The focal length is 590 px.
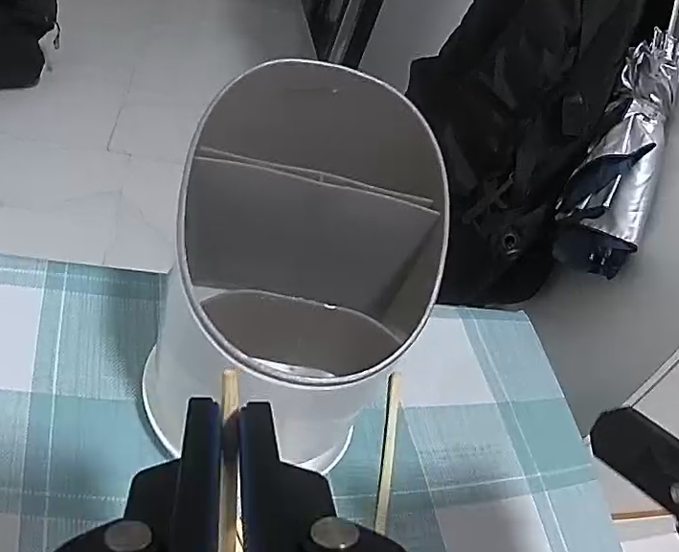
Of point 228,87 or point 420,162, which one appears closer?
point 228,87

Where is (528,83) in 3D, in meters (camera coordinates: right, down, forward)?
(0.163, -0.158, 0.462)

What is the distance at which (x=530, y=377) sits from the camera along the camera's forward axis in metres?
0.422

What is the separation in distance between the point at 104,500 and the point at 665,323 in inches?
17.89

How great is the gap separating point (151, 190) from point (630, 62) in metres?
0.878

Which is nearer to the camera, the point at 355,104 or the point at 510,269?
the point at 355,104

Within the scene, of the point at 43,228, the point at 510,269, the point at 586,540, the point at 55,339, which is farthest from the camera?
the point at 43,228

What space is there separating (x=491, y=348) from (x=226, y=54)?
1457 millimetres

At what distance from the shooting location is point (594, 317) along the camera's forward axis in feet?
1.807

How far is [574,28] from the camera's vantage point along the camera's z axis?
16.79 inches

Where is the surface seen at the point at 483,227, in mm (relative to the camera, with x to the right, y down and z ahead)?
(132, -43, 529)

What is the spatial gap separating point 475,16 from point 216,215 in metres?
0.506

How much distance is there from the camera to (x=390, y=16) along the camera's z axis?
119.4cm

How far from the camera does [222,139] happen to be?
0.233m

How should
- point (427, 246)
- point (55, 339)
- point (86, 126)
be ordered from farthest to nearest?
1. point (86, 126)
2. point (55, 339)
3. point (427, 246)

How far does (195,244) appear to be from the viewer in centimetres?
22.0

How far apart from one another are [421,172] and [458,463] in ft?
0.607

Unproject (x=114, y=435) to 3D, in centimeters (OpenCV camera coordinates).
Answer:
(-11.2, 8.2, 27.6)

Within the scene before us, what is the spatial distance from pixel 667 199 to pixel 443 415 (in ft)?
0.979

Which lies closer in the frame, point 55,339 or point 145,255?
point 55,339

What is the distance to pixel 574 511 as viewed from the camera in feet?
1.130

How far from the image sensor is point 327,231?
0.823 feet

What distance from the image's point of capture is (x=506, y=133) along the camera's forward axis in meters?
0.495
